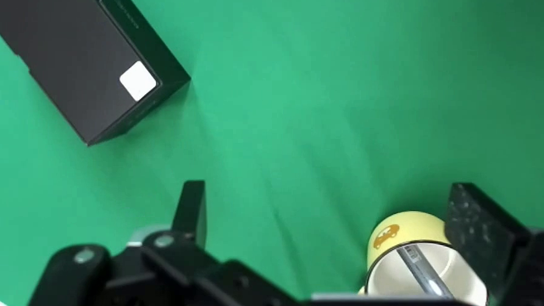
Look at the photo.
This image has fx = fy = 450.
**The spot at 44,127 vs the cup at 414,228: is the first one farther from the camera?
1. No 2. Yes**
2

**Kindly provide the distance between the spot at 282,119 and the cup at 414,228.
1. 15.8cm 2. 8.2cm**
1

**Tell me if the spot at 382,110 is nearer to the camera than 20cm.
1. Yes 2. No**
2

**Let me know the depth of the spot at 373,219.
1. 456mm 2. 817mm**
1

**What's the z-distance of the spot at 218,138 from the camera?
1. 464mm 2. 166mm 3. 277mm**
1

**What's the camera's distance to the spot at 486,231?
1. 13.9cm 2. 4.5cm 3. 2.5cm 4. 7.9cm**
1

